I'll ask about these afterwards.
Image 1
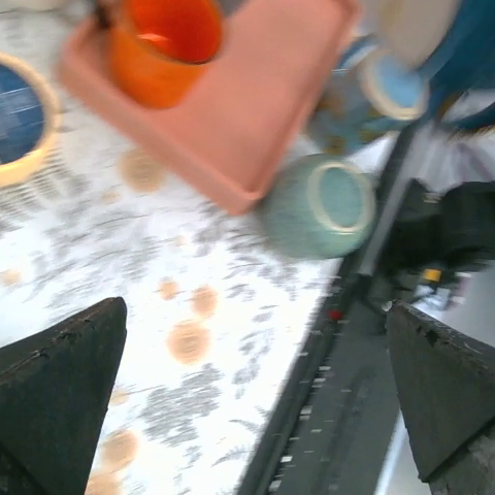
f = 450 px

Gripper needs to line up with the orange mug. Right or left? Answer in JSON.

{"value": "left"}

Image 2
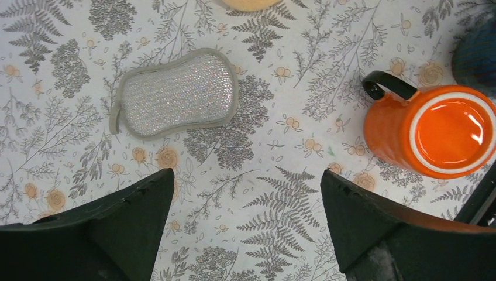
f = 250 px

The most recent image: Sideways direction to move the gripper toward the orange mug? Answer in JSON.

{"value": "right"}

